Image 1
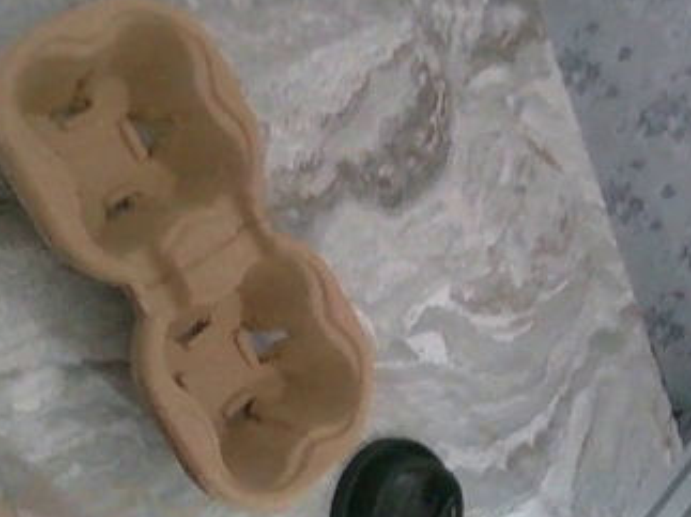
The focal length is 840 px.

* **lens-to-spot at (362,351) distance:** 38.6 centimetres.
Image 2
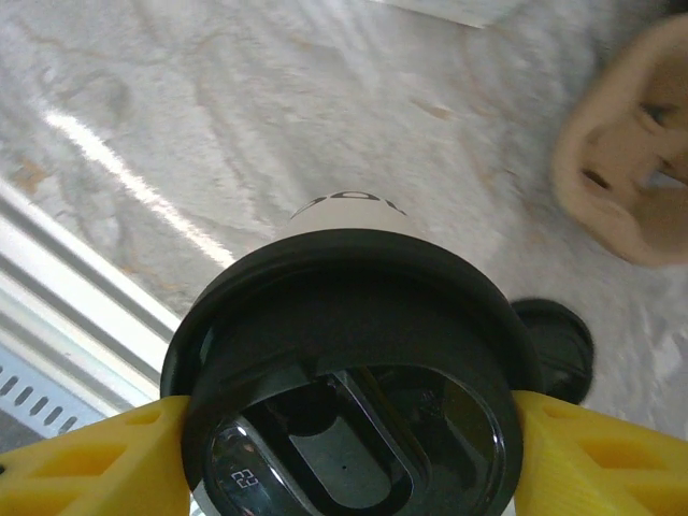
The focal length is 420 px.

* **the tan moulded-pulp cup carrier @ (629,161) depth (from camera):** 23.7 centimetres.
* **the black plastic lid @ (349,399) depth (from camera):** 7.7 centimetres.
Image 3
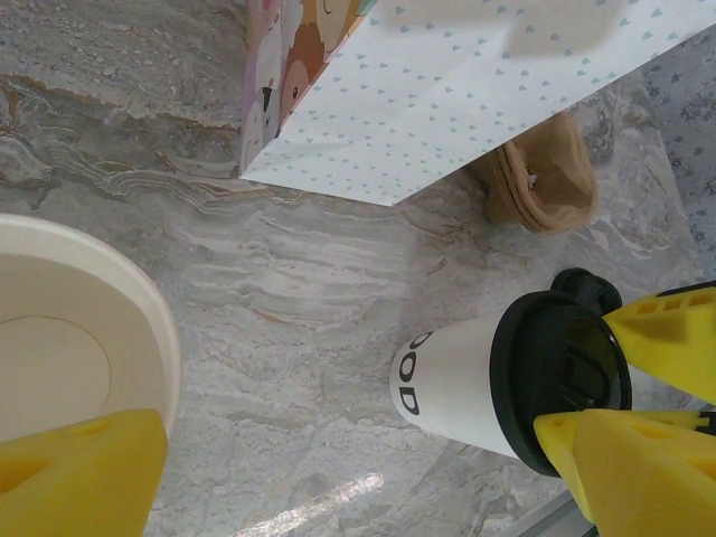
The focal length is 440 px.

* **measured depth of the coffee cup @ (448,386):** 23.3 centimetres.
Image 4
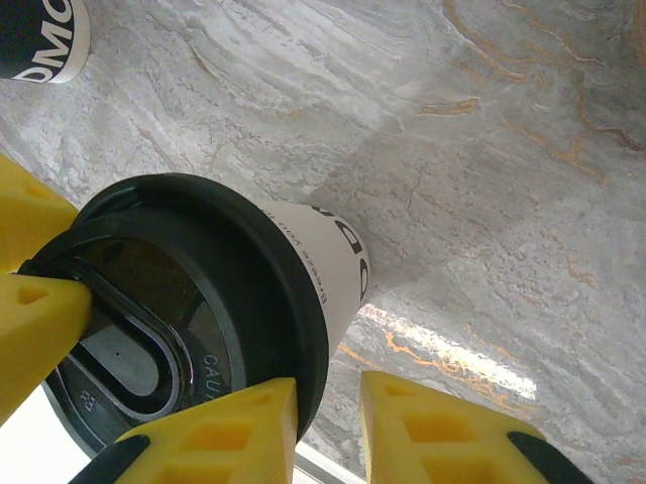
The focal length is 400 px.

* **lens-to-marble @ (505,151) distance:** 16.9 centimetres.
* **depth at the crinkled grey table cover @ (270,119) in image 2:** 23.6 centimetres.
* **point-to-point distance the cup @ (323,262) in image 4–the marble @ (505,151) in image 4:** 10.2 centimetres.
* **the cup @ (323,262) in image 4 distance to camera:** 12.2 centimetres.
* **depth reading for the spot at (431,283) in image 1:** 50.3 centimetres.
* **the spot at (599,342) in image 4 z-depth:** 16.6 centimetres.
